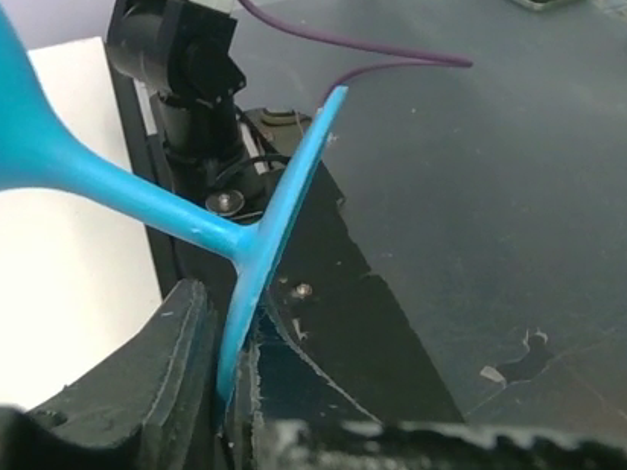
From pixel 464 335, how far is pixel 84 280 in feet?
0.875

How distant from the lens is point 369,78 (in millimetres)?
654

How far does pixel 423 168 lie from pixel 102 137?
291 mm

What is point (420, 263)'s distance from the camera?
0.477 metres

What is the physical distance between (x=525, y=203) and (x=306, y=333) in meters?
0.208

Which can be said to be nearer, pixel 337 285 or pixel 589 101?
pixel 337 285

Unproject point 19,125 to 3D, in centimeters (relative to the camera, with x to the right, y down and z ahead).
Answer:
(-6.3, -2.4, 13.6)

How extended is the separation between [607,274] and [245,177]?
0.274 meters

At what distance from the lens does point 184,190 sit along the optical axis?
523 mm

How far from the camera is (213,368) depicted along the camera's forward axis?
104 millimetres

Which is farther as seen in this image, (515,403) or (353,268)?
(353,268)

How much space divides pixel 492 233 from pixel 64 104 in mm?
425

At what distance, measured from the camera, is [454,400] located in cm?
39.6

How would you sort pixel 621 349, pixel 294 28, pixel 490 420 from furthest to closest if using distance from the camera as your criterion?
pixel 294 28
pixel 621 349
pixel 490 420

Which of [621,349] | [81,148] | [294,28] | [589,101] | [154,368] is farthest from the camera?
[294,28]

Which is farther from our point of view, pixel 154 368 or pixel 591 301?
pixel 591 301

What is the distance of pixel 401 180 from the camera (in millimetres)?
542

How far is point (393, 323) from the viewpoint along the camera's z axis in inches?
17.16

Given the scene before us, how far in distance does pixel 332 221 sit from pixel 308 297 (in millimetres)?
79

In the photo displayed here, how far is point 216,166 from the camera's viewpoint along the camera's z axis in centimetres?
53.7

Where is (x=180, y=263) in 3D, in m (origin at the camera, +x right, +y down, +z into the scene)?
(-0.099, 0.021, 0.480)

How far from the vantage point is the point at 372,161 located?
22.06 inches

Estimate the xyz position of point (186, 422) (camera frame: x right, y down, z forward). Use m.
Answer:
(-0.015, 0.022, 0.076)
